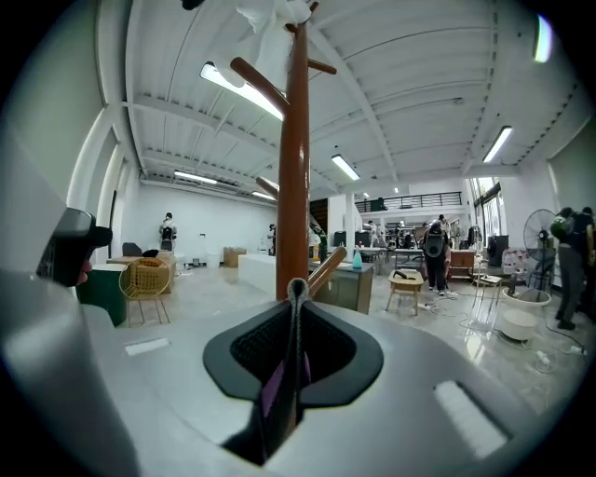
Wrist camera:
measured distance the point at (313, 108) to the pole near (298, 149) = 2.26 metres.
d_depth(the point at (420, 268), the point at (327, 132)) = 0.50 metres.
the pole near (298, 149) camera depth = 0.13 metres.
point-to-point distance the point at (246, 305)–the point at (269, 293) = 0.55 metres.
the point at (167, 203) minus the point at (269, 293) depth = 0.94 metres.
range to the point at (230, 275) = 3.35 metres.
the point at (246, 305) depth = 1.89 metres.
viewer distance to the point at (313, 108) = 1.62 metres.
